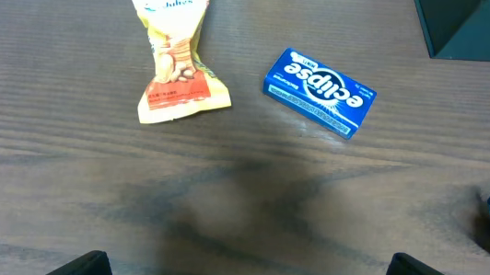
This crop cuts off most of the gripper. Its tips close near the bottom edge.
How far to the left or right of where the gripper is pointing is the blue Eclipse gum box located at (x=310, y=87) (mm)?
Right: 47 mm.
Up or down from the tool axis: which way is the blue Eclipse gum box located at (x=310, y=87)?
Up.
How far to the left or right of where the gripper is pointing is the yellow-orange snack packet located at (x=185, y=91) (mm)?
Left: 42 mm.
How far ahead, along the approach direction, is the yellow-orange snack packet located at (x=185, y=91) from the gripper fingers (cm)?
Around 14 cm.
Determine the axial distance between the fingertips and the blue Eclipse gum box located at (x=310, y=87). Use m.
Around 0.15 m.
